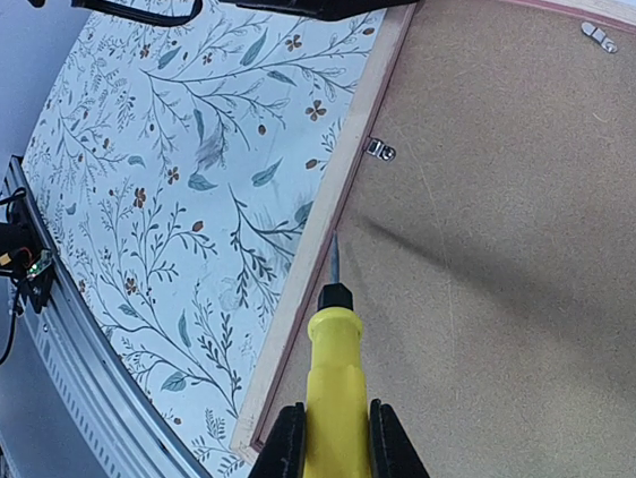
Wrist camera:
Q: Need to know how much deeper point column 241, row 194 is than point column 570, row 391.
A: Roughly 113 mm
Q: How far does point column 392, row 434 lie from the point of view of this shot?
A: Roughly 77 mm
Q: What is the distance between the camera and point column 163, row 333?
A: Roughly 283 mm
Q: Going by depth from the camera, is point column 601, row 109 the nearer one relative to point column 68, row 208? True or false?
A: True
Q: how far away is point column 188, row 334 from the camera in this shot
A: Roughly 271 mm
